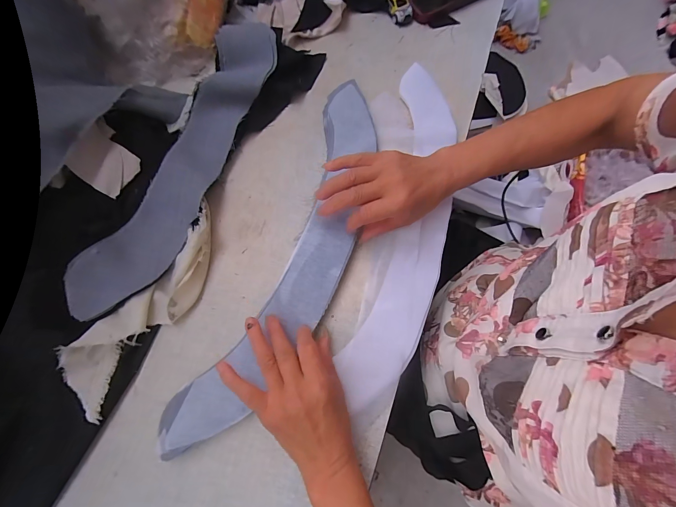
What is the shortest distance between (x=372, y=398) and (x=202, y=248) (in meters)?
0.253

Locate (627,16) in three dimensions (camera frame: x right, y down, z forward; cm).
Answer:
(103.2, -84.6, 106.0)

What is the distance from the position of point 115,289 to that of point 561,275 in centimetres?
41.5

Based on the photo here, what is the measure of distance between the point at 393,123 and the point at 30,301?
1.535 feet

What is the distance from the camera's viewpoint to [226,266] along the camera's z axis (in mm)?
356

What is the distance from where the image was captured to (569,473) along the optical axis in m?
0.166

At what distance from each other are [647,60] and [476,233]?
1169 mm

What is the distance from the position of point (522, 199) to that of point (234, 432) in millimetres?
795

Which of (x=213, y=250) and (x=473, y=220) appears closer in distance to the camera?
(x=213, y=250)

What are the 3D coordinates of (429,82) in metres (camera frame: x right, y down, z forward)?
(0.133, -0.246, 0.429)

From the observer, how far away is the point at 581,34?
1.051 meters

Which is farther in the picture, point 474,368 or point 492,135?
point 492,135

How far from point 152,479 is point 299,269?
0.834ft

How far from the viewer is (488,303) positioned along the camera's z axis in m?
0.326

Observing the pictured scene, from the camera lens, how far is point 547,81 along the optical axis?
38.79 inches

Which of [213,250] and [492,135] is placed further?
[213,250]

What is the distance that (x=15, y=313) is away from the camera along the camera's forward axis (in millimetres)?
297

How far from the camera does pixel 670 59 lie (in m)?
0.985

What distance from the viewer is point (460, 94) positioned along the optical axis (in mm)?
425

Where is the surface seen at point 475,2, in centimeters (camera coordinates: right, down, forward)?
(21.7, -39.8, 47.1)

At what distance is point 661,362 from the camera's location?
0.151 m

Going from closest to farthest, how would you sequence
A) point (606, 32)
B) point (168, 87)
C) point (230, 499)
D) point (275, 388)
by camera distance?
point (275, 388) < point (230, 499) < point (168, 87) < point (606, 32)

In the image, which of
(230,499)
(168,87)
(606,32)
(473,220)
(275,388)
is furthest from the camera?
(606,32)
